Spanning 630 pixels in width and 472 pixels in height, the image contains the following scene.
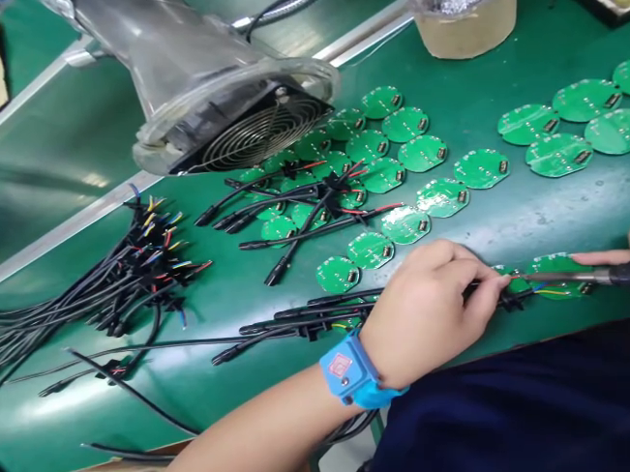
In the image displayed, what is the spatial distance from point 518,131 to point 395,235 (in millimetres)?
153

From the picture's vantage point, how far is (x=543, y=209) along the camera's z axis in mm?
198

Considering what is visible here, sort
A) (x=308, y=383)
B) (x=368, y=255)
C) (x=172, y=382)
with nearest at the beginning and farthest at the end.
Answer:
(x=308, y=383) < (x=368, y=255) < (x=172, y=382)

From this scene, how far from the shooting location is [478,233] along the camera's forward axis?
0.735 feet

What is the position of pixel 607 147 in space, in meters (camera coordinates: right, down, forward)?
(0.208, -0.085, 0.172)

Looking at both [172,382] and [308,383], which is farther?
[172,382]

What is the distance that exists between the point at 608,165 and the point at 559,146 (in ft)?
0.128

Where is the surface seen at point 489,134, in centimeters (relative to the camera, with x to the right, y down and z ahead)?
(14.5, -11.3, 22.4)

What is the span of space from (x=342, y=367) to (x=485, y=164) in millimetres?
222

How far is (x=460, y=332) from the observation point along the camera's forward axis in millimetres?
169

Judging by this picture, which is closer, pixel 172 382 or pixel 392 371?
pixel 392 371

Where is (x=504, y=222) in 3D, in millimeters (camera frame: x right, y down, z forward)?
(149, -13, 213)

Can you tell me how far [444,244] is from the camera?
195mm

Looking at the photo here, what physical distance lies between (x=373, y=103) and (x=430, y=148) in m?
0.092

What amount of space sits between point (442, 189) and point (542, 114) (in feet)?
0.359

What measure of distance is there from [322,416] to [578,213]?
0.831 ft

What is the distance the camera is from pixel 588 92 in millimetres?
181

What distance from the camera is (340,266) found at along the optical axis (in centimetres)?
29.1

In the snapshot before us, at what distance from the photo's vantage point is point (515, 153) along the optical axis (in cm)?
21.1

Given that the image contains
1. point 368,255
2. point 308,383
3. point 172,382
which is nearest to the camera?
point 308,383

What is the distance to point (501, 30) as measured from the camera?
0.215 meters

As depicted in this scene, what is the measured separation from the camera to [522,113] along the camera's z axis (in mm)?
209
